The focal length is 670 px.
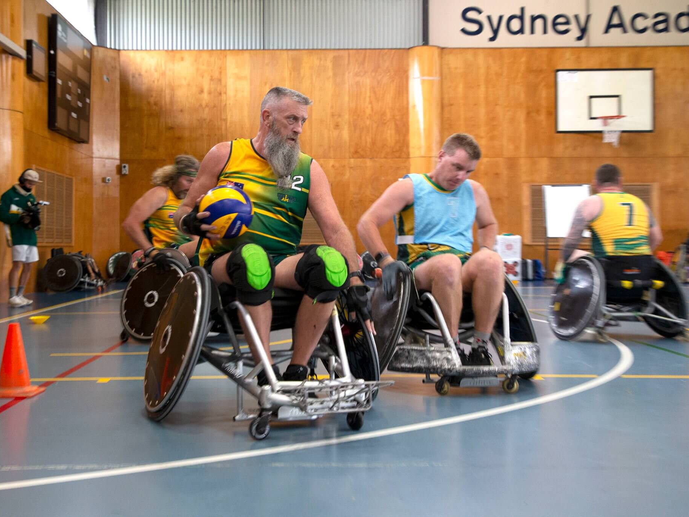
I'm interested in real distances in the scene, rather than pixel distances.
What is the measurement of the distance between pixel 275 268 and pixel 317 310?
0.79ft

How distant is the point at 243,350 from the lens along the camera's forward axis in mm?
3724

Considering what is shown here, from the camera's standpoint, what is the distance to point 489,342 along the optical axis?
360 centimetres

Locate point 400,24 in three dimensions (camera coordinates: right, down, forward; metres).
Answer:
(1.20, -4.99, 14.21)

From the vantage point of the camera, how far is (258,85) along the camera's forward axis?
13.9 metres

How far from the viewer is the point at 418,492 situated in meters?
1.94

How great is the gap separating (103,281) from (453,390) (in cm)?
956

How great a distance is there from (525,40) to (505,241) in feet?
15.0

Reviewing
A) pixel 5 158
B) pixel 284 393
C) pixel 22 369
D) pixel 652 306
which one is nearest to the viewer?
pixel 284 393

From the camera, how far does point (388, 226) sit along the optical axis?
46.0ft

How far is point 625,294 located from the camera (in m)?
5.11

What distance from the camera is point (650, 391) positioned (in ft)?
11.0

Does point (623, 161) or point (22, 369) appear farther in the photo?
point (623, 161)

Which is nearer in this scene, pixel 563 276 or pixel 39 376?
pixel 39 376

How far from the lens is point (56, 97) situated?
11153 millimetres

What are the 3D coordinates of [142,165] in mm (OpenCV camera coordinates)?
(-4232, -1947, 13966)

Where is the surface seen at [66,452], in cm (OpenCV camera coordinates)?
(-98, 69, 235)

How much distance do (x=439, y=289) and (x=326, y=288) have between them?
1037 millimetres

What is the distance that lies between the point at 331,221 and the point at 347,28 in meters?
12.2

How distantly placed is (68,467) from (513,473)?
1.44m

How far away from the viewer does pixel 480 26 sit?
46.6 ft

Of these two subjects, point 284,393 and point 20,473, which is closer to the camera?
point 20,473

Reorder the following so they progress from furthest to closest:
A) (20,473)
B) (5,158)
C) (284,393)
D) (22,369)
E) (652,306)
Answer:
(5,158)
(652,306)
(22,369)
(284,393)
(20,473)
